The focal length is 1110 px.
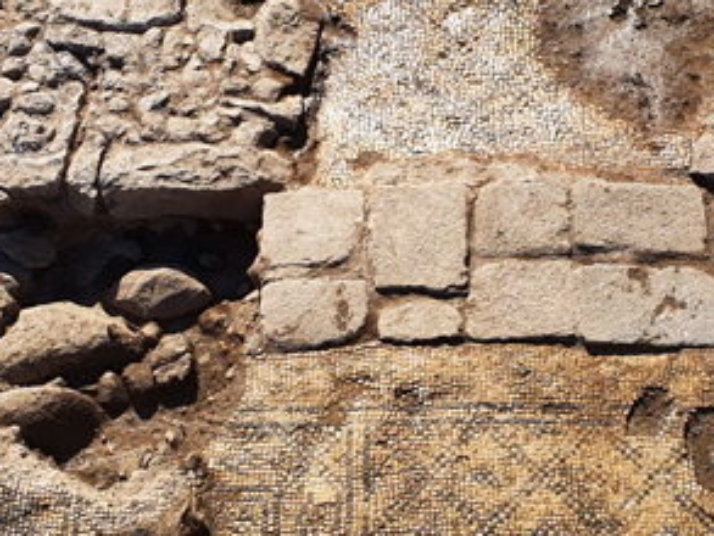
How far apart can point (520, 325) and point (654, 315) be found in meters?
0.47

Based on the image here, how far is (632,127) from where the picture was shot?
424 cm

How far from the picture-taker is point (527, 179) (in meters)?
4.13

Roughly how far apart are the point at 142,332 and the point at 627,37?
7.30 ft

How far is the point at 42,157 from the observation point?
4387mm

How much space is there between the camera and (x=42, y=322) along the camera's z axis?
13.8ft

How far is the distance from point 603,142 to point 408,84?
2.66 feet

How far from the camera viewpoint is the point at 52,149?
440cm

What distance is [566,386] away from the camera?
375 cm

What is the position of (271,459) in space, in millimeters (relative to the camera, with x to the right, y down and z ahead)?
(-283, 646, 3779)

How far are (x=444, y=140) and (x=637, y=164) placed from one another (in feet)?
2.44

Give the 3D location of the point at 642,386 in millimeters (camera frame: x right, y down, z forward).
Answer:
(975, 404, 3718)

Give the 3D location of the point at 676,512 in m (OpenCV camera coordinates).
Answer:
(1.04, 0.80, 3.52)

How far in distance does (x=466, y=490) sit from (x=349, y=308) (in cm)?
79

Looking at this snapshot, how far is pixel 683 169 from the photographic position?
4.12m

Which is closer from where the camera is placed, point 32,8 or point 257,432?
point 257,432

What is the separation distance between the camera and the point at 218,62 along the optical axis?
455 centimetres

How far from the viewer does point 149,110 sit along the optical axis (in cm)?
446

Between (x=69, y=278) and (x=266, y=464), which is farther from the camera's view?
(x=69, y=278)

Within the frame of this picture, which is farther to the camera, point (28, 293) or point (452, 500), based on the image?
point (28, 293)

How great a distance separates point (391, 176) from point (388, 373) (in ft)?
2.66
